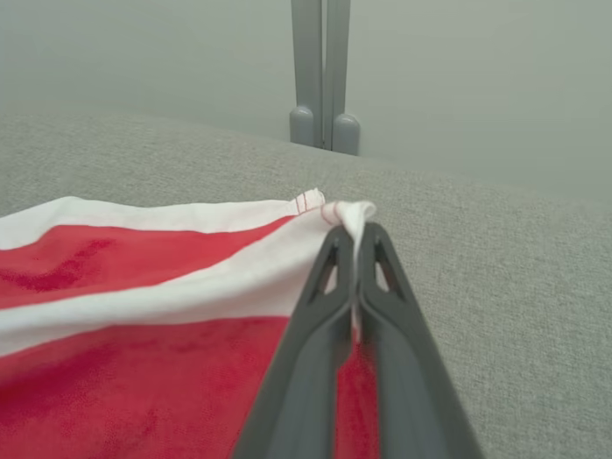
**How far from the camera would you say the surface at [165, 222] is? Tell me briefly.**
Somewhere near 264 millimeters.

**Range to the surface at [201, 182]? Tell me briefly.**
That's 304 millimeters.

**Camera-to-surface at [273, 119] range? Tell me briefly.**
Roughly 674 millimeters from the viewpoint.

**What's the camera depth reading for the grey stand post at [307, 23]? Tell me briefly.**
About 555 millimeters.

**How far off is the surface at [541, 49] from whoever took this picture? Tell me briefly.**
It's about 477 millimeters away.

